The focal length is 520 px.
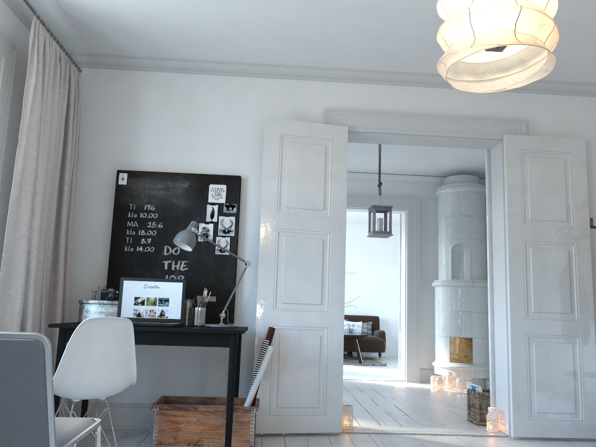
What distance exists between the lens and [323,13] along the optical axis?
3.39 metres

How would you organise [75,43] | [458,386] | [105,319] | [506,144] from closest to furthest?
[105,319], [75,43], [506,144], [458,386]

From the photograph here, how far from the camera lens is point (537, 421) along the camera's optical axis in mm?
3834

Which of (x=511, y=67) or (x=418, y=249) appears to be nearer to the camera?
(x=511, y=67)

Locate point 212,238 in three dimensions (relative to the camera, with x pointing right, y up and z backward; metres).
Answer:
(-0.65, -0.05, -3.92)

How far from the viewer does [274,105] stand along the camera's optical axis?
417 cm

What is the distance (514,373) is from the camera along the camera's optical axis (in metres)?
3.87

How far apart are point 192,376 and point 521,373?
246 cm

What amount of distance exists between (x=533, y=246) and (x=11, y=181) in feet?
12.5

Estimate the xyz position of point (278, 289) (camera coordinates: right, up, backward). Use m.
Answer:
(-0.14, -0.42, -3.81)

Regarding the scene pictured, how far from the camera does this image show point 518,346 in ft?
12.8

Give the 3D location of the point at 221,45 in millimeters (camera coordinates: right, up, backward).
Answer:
(-569, 1396, -3835)

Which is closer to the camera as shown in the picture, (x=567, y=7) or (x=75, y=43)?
(x=567, y=7)

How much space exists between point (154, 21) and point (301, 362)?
8.57ft

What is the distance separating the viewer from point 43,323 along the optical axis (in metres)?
3.34

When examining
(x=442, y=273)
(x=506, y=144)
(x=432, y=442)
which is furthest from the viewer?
(x=442, y=273)

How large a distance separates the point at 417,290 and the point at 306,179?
143 inches

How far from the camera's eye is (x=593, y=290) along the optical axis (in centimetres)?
409

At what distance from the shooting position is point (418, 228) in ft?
23.4

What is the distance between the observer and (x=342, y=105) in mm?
4199

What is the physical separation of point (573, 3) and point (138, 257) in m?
3.38

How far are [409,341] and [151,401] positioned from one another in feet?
13.3

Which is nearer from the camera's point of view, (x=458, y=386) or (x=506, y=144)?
(x=506, y=144)
